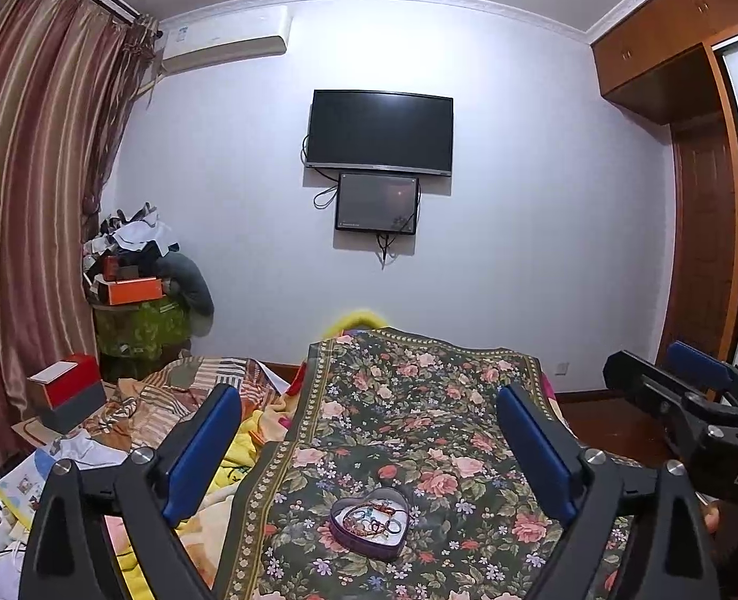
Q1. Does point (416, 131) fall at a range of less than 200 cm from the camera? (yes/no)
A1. yes

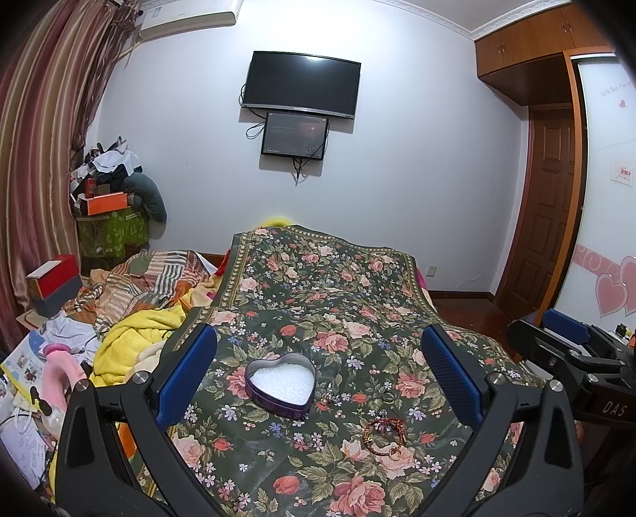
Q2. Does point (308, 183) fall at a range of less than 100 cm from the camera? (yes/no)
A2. no

